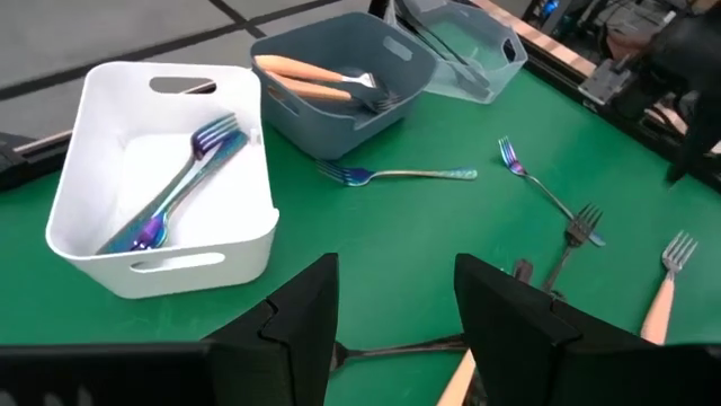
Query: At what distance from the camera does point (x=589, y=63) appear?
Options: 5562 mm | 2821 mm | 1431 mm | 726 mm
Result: 726 mm
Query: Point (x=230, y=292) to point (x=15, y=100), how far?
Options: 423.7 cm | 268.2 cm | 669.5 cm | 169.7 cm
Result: 169.7 cm
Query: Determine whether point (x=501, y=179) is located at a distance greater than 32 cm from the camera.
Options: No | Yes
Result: Yes
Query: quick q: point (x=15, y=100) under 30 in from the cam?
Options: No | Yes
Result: No
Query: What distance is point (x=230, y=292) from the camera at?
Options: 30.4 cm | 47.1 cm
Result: 30.4 cm
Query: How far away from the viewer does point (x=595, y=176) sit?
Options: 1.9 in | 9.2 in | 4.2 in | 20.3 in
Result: 20.3 in
